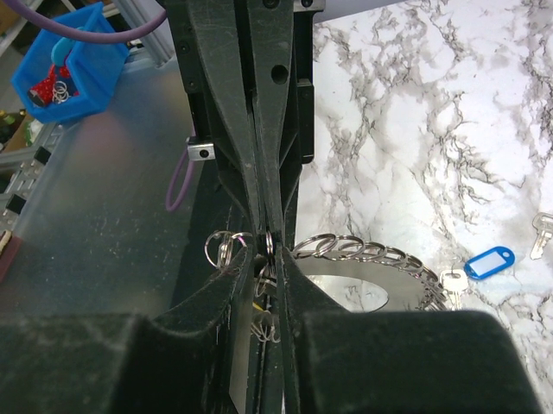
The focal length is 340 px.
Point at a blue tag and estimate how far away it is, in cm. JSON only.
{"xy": [498, 258], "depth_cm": 33.0}
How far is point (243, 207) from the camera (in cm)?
17.8
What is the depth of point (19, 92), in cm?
67.2
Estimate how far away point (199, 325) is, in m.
0.069
